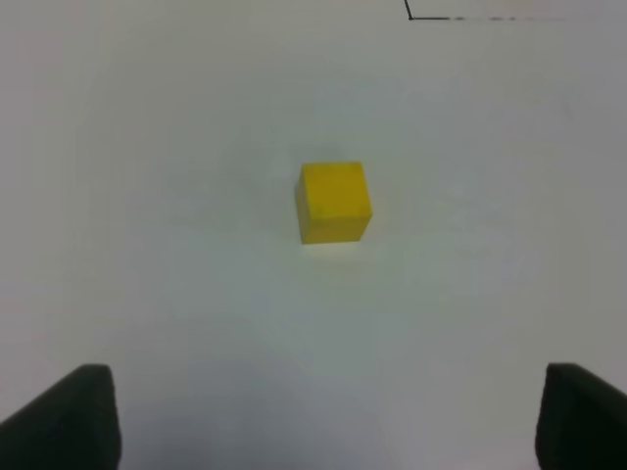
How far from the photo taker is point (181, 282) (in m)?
0.36

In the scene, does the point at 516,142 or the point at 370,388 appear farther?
the point at 516,142

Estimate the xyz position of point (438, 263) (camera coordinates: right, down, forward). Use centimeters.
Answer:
(7.9, 1.6, 39.1)

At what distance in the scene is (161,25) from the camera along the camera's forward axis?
45.1 centimetres

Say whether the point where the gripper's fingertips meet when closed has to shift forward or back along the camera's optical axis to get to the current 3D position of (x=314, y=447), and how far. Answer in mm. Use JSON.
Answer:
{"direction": "forward", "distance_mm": 201}

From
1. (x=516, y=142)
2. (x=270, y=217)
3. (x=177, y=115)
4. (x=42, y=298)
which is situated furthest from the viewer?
(x=516, y=142)

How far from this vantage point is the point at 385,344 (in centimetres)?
35.8

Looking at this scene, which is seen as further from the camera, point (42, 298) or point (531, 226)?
point (531, 226)

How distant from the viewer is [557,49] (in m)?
0.51

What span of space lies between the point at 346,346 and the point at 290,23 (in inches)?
10.54

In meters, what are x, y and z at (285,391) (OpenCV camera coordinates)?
(-0.019, 0.086, 0.336)

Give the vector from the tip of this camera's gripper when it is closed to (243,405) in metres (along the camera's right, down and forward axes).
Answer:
(-0.045, 0.062, 0.205)

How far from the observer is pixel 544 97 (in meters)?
0.48

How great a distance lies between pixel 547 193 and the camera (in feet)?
1.42

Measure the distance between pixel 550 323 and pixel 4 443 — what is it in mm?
355

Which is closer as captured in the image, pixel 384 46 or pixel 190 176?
pixel 190 176

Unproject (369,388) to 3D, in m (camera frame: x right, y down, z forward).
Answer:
(0.030, 0.086, 0.344)

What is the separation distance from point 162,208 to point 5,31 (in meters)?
0.18

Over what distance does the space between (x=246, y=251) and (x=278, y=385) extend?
0.09 m

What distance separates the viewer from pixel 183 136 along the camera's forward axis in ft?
1.33

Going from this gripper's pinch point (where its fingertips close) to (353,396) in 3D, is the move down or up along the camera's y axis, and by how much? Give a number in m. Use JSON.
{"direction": "down", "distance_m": 0.060}

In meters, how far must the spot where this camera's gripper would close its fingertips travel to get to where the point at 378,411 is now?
0.23

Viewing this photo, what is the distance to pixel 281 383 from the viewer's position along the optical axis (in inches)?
13.28

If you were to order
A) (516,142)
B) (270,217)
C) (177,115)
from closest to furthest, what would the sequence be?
(270,217) < (177,115) < (516,142)

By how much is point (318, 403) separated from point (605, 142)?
30.8 cm

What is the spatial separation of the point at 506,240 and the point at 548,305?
51 mm

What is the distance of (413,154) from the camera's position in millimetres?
431
